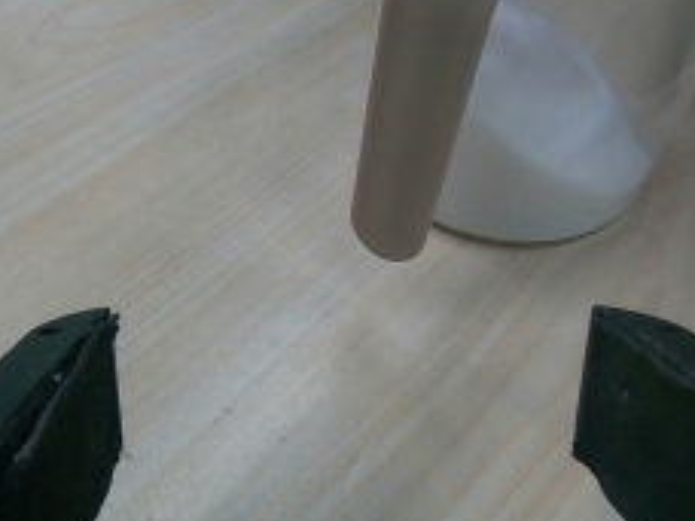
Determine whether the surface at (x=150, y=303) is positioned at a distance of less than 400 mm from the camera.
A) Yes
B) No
A
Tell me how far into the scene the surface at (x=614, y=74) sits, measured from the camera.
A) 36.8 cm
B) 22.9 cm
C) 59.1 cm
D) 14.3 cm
D
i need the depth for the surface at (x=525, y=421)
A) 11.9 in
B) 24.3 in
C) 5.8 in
C
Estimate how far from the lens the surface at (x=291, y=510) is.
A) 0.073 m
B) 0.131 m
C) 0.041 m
B
